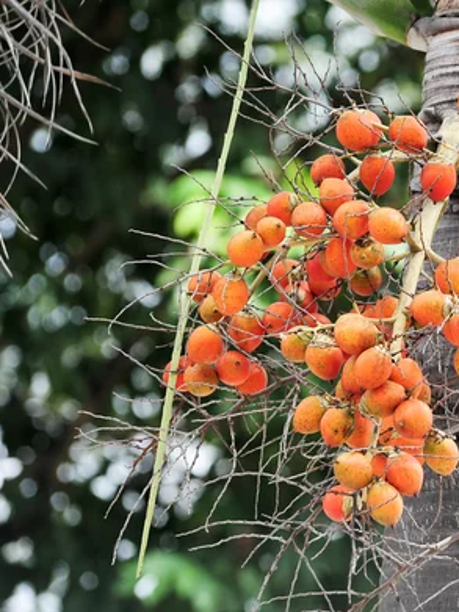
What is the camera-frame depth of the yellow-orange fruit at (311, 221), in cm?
265.9
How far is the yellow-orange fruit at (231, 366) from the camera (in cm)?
271.4
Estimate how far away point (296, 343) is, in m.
2.642
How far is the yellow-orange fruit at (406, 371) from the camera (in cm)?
255.9
